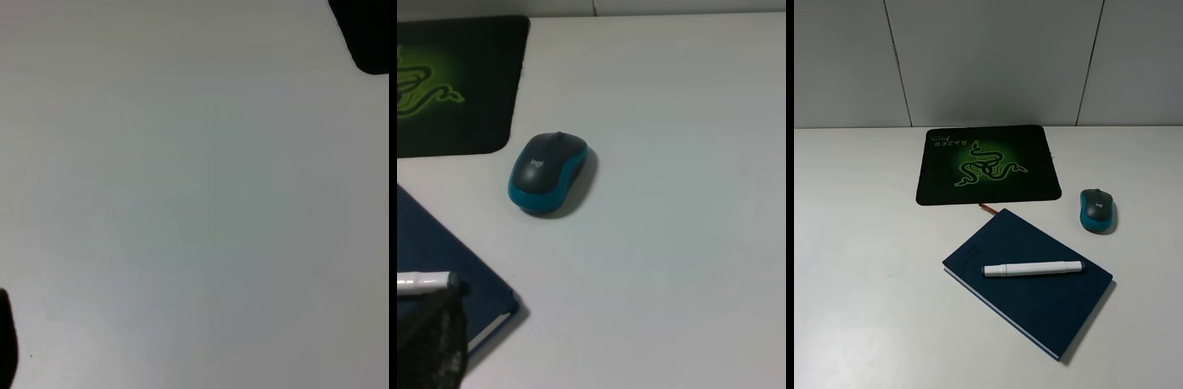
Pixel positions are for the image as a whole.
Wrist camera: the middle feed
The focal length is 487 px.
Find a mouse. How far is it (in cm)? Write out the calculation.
Pixel: (547, 170)
Opposite edges: (524, 210), (566, 134)
Size in the image = sqrt((566 - 524)**2 + (210 - 134)**2) = 87 px
Physical size ~ 8.4 cm
Depth = focal length * physical size / size in the image = 487 * 8.4 / 87 = 47.0 cm
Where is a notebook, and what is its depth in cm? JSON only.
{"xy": [416, 252], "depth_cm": 42.0}
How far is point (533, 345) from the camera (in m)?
0.38
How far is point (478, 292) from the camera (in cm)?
39.2
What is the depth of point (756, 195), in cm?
44.3
